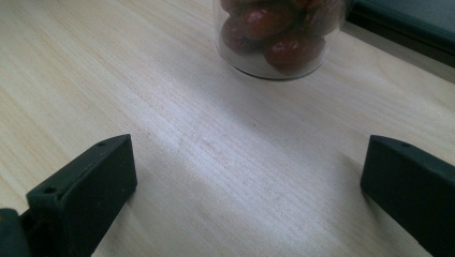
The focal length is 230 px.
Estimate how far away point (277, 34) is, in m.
0.099
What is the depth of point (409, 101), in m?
0.115
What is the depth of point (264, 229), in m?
0.089
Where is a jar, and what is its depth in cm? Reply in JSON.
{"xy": [275, 33], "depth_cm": 9.8}
